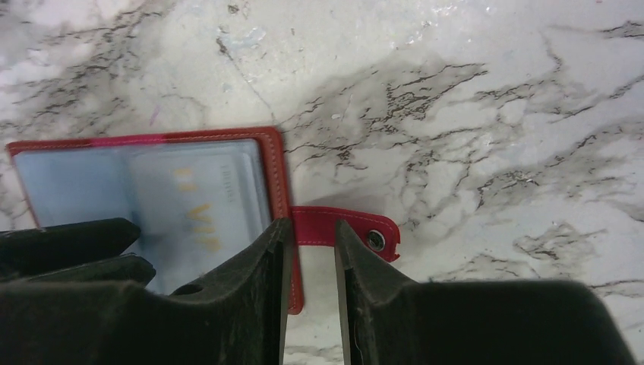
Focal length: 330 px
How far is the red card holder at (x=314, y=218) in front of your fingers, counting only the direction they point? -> Roughly 11 mm ahead of the tips.
